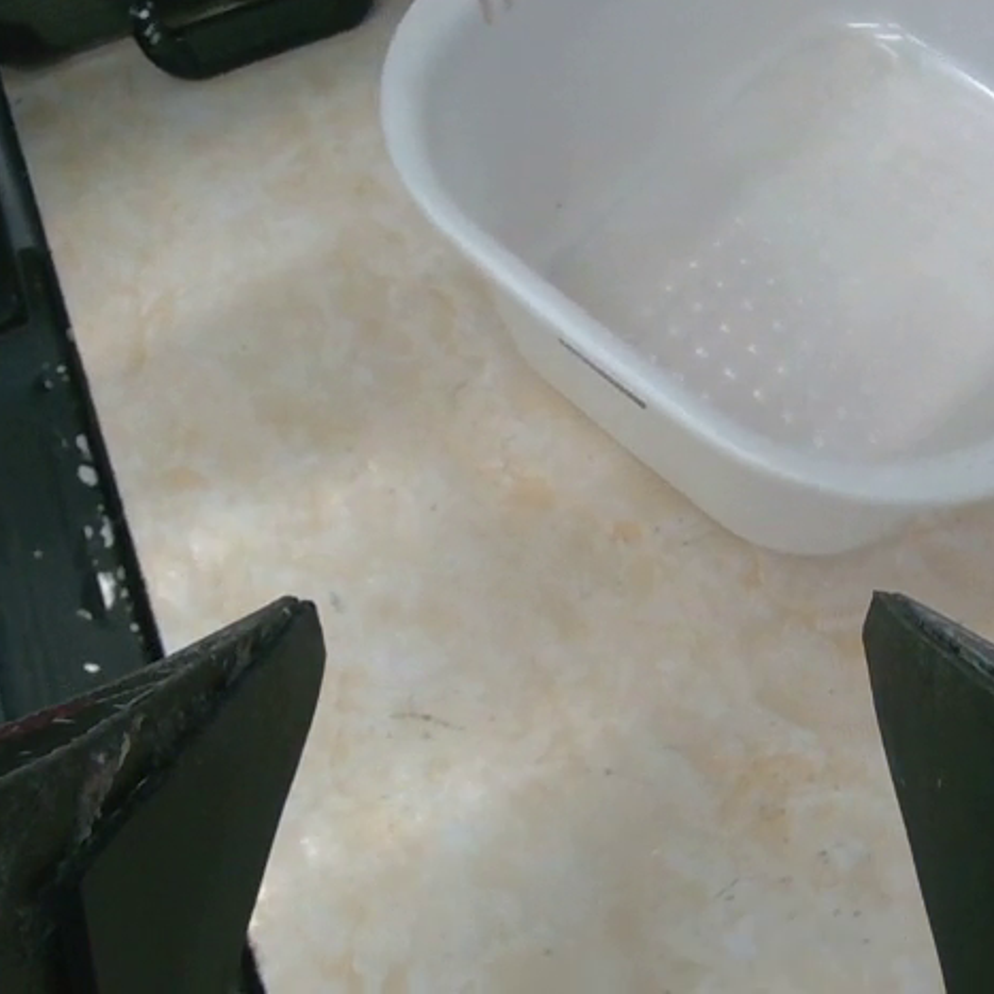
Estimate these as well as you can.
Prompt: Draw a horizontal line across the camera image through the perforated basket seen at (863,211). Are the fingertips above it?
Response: No.

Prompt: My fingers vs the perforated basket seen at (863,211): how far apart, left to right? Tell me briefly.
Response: Roughly 13.4 centimeters right for the perforated basket seen at (863,211).

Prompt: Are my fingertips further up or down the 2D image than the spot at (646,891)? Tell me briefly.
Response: The fingertips are further up in the 2D image.

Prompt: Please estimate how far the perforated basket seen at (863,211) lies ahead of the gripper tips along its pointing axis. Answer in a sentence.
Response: That'd be 34.1 centimeters.

